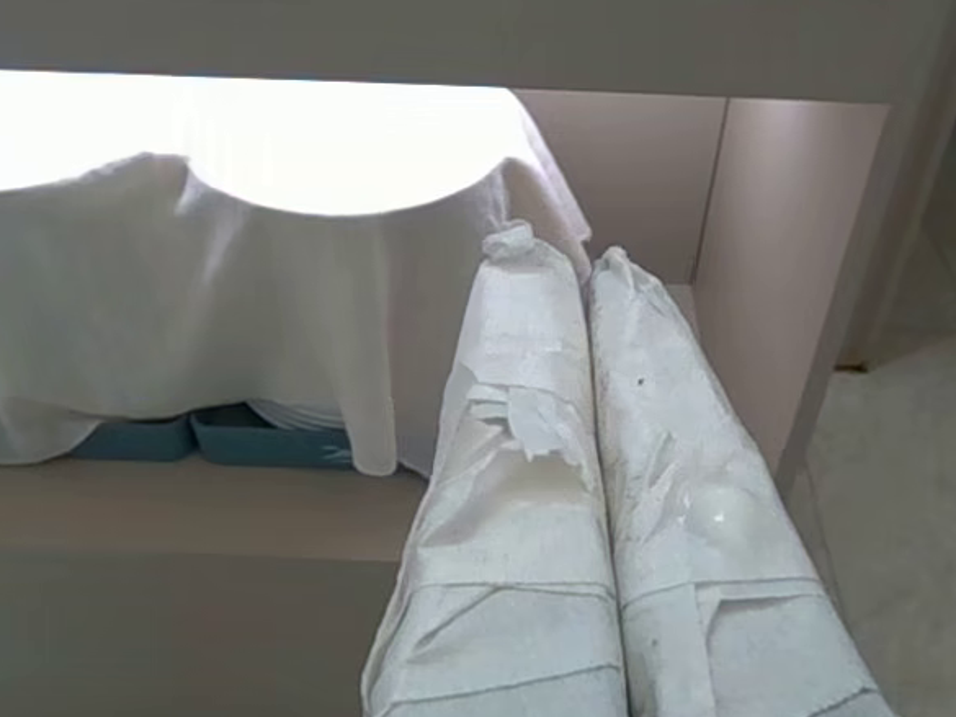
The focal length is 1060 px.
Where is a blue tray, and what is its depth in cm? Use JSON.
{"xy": [154, 441], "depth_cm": 86.4}
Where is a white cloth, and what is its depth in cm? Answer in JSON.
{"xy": [133, 245], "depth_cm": 75.5}
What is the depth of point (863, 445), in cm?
144.5
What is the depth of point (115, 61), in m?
0.537
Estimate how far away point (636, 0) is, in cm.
50.7
